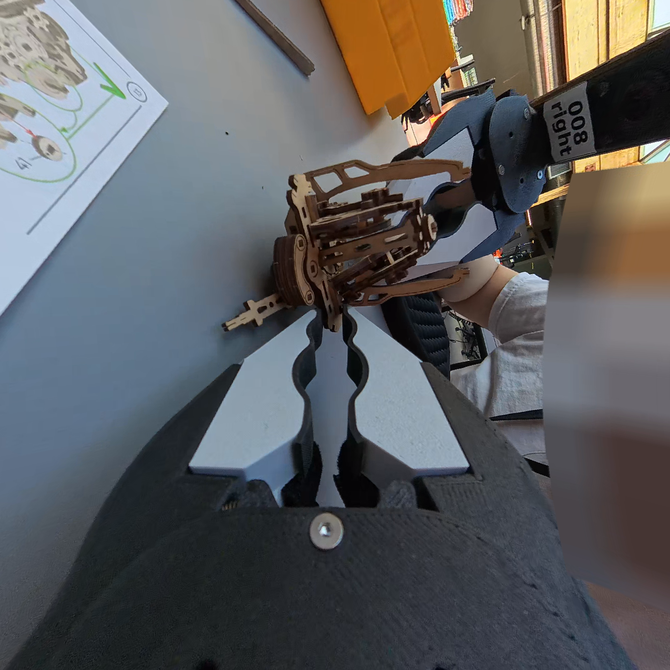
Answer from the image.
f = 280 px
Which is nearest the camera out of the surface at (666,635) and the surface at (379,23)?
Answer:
the surface at (666,635)
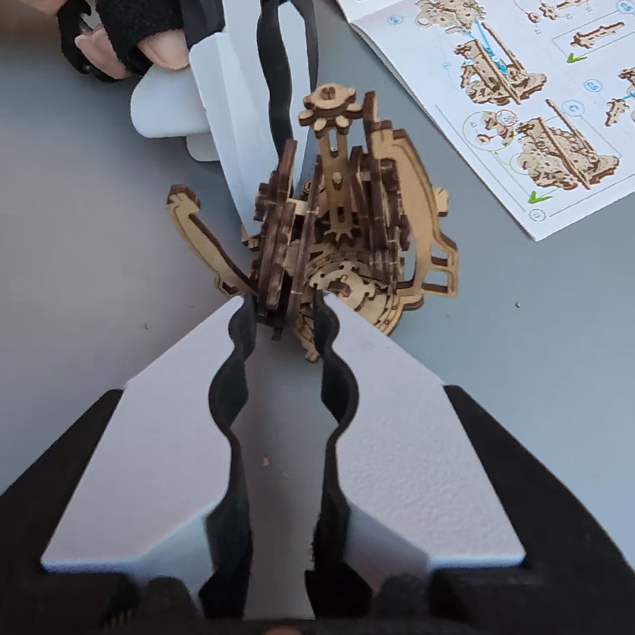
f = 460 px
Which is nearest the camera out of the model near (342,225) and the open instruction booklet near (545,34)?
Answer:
the model
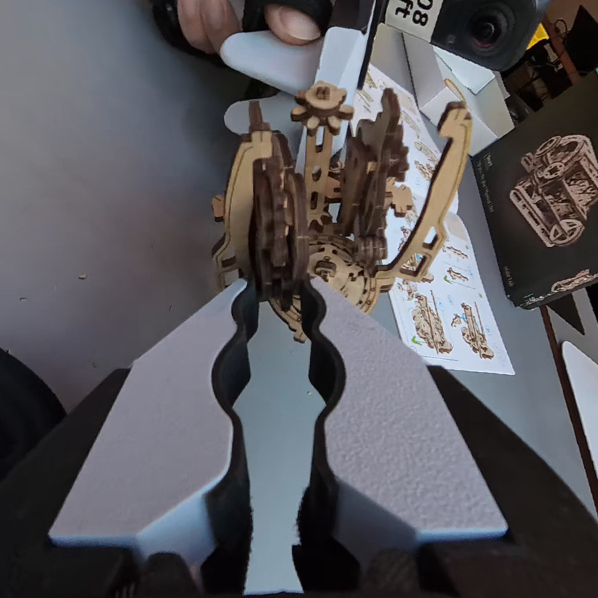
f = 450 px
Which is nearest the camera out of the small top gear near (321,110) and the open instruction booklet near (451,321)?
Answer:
the small top gear
